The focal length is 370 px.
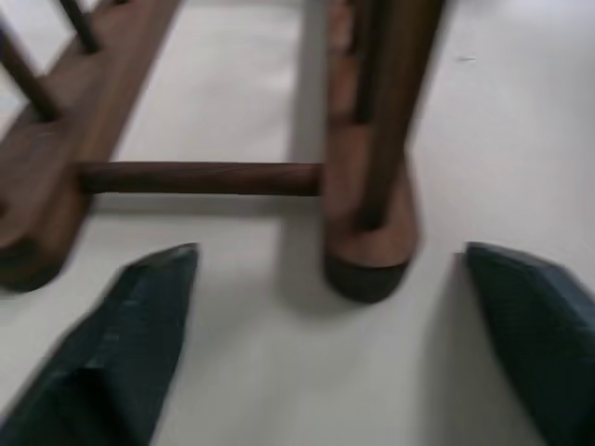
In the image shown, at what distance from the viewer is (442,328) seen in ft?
0.313

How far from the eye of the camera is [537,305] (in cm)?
7.0

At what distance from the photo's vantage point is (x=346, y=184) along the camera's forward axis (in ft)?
0.314

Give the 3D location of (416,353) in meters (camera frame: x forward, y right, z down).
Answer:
(0.092, 0.030, 0.033)

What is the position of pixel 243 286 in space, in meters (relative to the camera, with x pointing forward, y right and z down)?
(0.103, -0.015, 0.017)

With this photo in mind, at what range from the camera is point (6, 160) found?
0.108 metres

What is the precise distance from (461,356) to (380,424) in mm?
27

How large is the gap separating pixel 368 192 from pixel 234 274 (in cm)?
4.6

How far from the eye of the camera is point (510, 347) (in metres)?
0.079

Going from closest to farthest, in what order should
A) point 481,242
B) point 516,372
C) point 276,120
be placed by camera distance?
point 516,372 < point 481,242 < point 276,120

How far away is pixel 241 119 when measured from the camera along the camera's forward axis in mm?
146

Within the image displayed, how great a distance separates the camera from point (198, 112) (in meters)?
0.150

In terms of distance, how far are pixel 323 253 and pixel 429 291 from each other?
0.112ft

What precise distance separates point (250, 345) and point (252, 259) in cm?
2.5

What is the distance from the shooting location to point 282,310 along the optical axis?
9.9 cm

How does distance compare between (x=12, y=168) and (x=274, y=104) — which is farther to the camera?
(x=274, y=104)

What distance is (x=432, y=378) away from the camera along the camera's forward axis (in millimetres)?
89

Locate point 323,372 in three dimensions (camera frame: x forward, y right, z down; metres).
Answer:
(0.090, 0.007, 0.037)

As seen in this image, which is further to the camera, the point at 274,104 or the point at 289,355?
the point at 274,104

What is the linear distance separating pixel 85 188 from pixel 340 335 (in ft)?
0.291

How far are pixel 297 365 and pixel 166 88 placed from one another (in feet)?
0.431

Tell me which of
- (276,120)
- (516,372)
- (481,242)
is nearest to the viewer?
(516,372)
